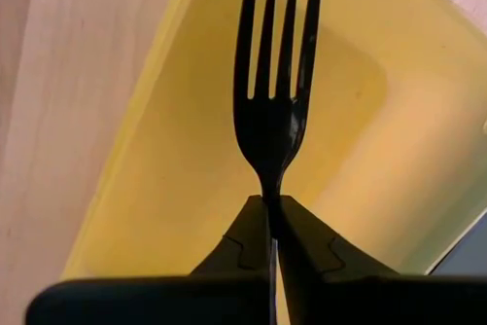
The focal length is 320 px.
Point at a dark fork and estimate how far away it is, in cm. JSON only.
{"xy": [268, 118], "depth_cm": 9.5}
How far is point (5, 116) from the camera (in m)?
0.123
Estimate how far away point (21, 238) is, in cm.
14.9
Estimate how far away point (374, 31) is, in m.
0.143
